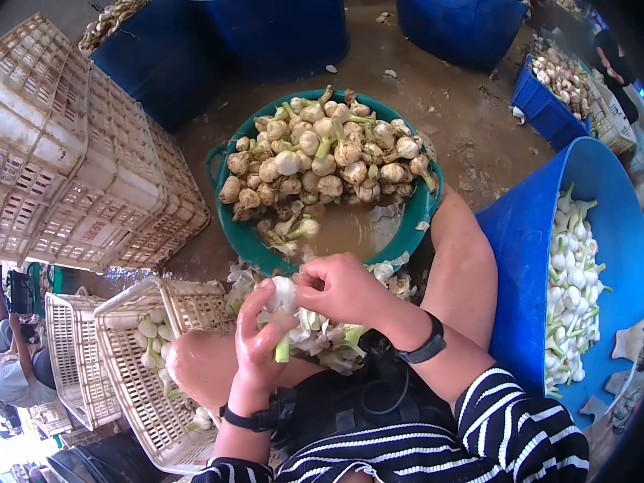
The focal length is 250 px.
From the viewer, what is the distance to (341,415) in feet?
1.010

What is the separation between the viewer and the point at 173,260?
77.5 cm

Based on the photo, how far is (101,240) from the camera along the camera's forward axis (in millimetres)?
423

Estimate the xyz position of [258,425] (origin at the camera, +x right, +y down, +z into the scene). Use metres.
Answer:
(-0.078, 0.249, 0.258)

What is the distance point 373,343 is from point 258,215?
46.9cm

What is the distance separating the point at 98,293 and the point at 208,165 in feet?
3.045

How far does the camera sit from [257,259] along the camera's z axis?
55.2cm

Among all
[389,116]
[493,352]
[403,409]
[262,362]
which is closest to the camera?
[262,362]

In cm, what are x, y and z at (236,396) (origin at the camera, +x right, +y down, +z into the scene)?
(-10.8, 20.7, 26.7)

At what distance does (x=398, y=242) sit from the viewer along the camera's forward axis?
0.595 m

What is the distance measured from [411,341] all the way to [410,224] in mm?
393

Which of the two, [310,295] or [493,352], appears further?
[493,352]

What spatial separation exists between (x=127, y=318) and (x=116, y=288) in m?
0.318

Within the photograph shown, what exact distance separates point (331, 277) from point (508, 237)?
0.342 metres

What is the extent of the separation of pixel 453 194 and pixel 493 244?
0.167 meters

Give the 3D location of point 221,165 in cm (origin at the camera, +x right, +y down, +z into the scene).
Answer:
(-27.7, -21.5, 63.3)

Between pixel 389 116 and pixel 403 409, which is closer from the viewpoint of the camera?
pixel 403 409

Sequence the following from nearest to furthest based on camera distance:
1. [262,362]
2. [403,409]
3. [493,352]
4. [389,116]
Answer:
1. [262,362]
2. [403,409]
3. [493,352]
4. [389,116]

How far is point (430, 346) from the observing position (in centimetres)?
24.3

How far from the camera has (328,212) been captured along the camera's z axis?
2.155 feet

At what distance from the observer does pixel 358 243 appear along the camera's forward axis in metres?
0.651

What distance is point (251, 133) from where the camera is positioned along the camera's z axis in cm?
63.2
